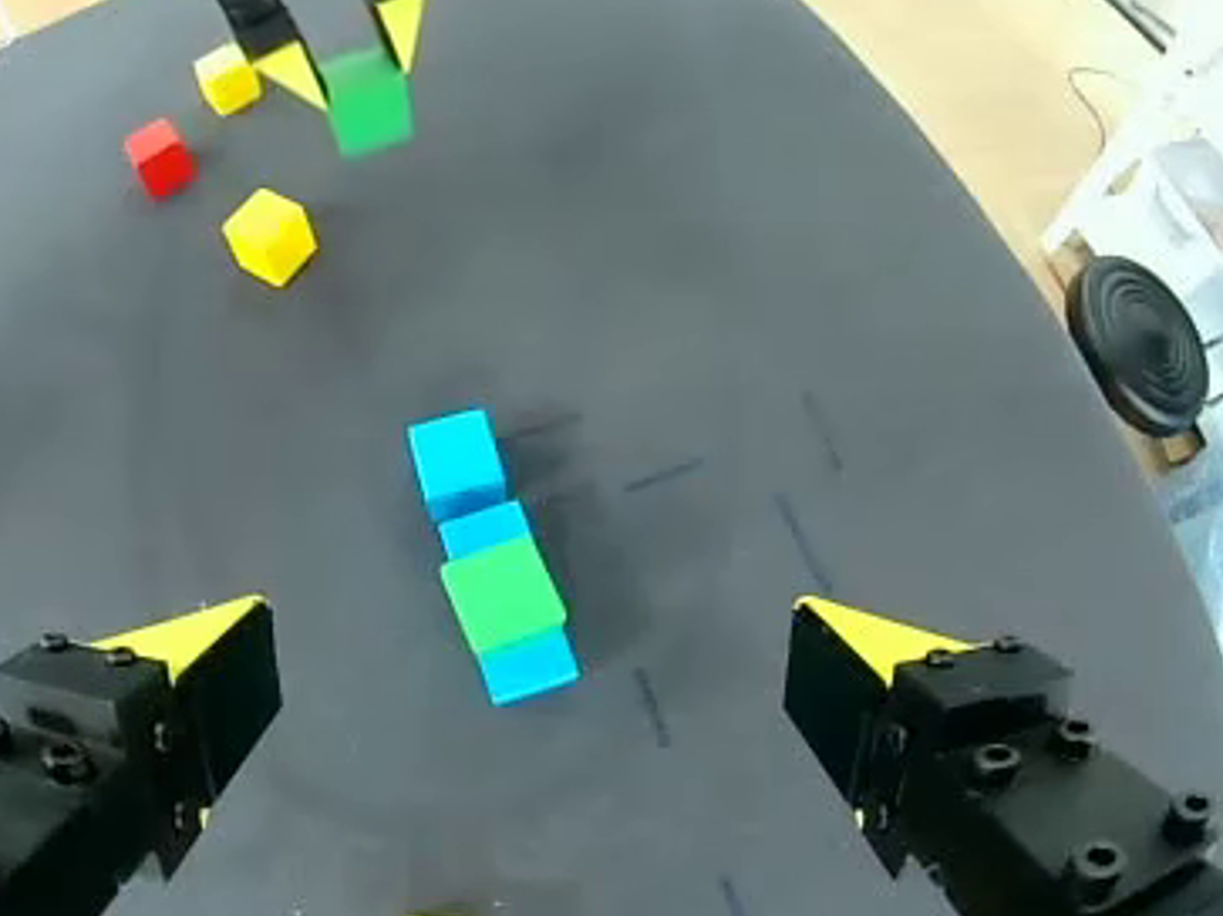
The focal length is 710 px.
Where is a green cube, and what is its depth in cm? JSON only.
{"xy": [503, 594], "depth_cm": 20.4}
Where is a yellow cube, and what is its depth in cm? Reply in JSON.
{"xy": [271, 230], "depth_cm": 30.9}
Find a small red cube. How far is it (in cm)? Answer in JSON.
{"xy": [156, 149], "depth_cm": 33.8}
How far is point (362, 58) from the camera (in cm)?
26.2
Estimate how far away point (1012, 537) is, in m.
0.274
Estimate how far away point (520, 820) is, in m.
0.218
